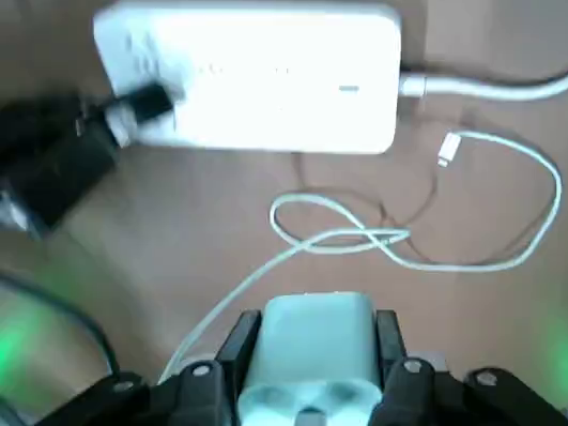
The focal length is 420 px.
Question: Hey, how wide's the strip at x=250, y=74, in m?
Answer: Around 0.094 m.

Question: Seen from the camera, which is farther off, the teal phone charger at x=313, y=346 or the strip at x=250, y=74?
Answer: The strip.

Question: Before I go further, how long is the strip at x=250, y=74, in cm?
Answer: Around 18.3 cm.

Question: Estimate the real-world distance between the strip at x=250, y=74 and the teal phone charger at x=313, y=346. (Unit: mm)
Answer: Around 176 mm.

